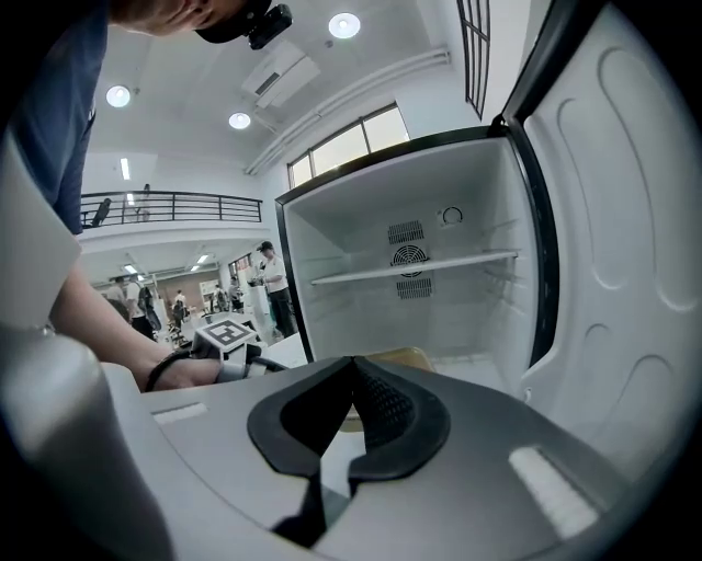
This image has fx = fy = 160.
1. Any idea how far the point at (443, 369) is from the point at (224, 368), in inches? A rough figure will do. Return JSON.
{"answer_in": 16}
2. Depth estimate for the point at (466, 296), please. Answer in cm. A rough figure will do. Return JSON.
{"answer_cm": 36}
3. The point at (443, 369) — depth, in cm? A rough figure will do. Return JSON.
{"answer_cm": 33}
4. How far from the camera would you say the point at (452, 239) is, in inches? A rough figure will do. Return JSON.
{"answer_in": 14}
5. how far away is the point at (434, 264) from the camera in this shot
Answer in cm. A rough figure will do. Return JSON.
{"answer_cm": 23}
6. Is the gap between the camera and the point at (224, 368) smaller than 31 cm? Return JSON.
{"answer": true}
